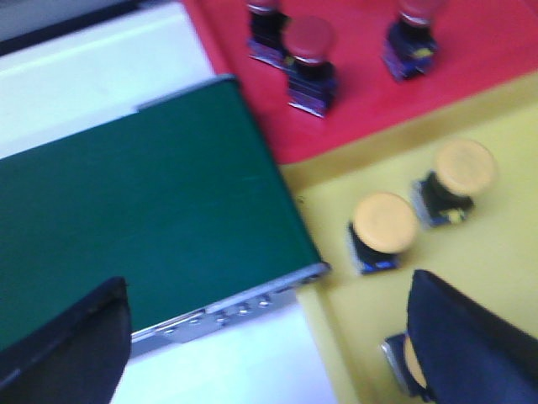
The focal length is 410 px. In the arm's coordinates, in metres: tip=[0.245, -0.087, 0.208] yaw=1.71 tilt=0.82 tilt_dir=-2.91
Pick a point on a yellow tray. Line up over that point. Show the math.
Yellow tray: pixel (503, 244)
Spot straight below the gripper: (303, 361)
Offset right in the picture ≈ 0.155 m
Offset up in the picture ≈ 0.079 m
Picture right, in the arm's axes = (cos(yaw), sin(yaw)) = (cos(1.71), sin(1.71)) = (-0.139, 0.990)
Picture up, in the arm's axes = (-sin(yaw), cos(yaw)) = (-0.990, -0.139)
Move = offset right * picture right + offset up * picture up = 0.155 * (-0.139, 0.990) + 0.079 * (-0.990, -0.139) = (-0.100, 0.142) m
Goal = tip + move = (0.245, -0.087) + (-0.100, 0.142) = (0.145, 0.055) m
Length of the move = sqrt((-0.100)^2 + 0.142^2) = 0.174 m
Lined up before the move (within 0.02 m)? 0.174 >= 0.02, so no
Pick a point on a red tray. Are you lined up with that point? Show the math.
Red tray: pixel (487, 58)
Spot straight below the gripper: (303, 361)
Offset right in the picture ≈ 0.179 m
Offset up in the picture ≈ 0.251 m
Picture right, in the arm's axes = (cos(yaw), sin(yaw)) = (cos(1.71), sin(1.71)) = (-0.139, 0.990)
Picture up, in the arm's axes = (-sin(yaw), cos(yaw)) = (-0.990, -0.139)
Move = offset right * picture right + offset up * picture up = 0.179 * (-0.139, 0.990) + 0.251 * (-0.990, -0.139) = (-0.273, 0.142) m
Goal = tip + move = (0.245, -0.087) + (-0.273, 0.142) = (-0.028, 0.055) m
Length of the move = sqrt((-0.273)^2 + 0.142^2) = 0.308 m
Lined up (within 0.02 m)? 0.308 >= 0.02, so no
